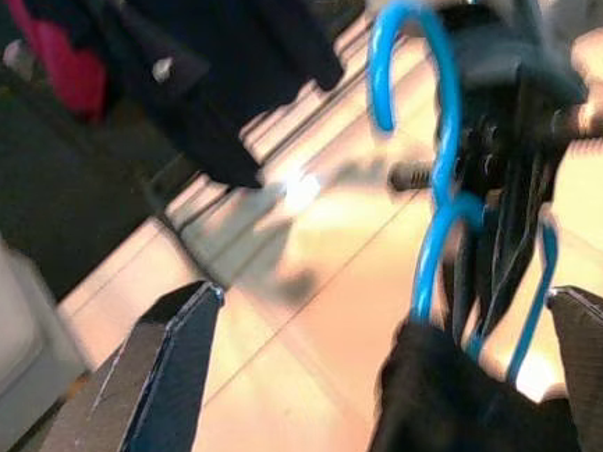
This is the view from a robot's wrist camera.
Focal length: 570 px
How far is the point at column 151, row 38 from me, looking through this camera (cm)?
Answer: Approximately 96.6 centimetres.
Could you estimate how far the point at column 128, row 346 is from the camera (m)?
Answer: Approximately 0.086 metres.
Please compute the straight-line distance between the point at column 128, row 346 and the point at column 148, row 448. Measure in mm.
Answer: Approximately 17 millimetres.
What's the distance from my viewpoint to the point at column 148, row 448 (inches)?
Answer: Approximately 2.9 inches.
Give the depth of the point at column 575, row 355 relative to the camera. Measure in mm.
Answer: Approximately 99 millimetres.
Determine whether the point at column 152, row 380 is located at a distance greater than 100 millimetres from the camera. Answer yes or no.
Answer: No.
